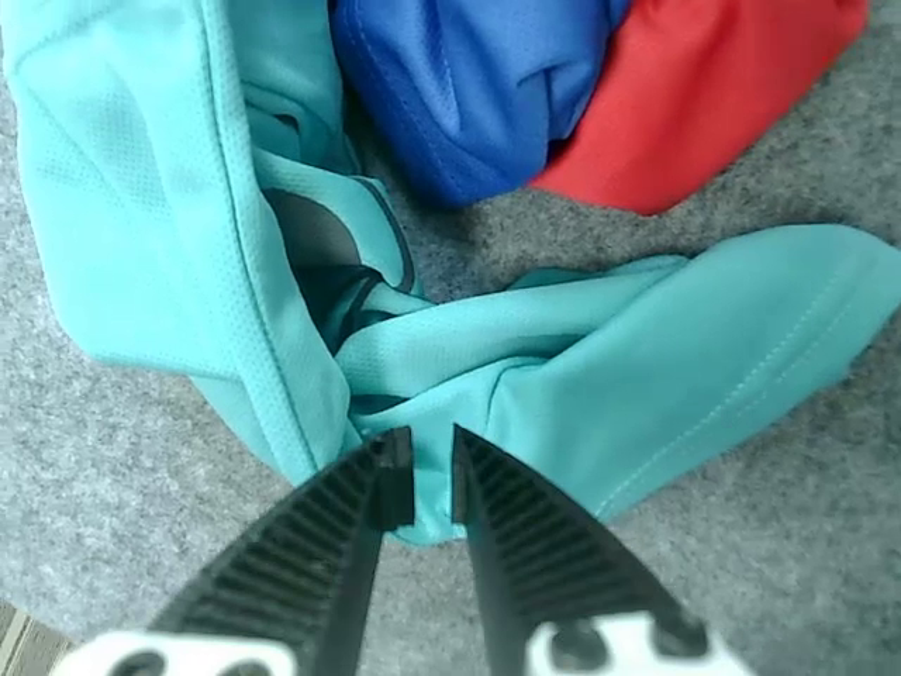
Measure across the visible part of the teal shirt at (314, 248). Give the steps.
Real size ≈ 19.9 cm
Opposite edges: (18, 120), (749, 436)
Size in the image = √((749 − 18)² + (436 − 120)²) = 796 px
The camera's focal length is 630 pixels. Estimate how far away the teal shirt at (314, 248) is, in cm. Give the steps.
Depth = focal length × real size / size in the image = 630 × 19.9 / 796 = 15.8 cm
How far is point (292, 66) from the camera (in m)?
0.150
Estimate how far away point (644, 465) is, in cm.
17.1
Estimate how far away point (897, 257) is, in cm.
15.8
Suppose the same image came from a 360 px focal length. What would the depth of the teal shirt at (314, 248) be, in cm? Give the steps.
Depth = focal length × real size / size in the image = 360 × 19.9 / 796 = 9.0 cm
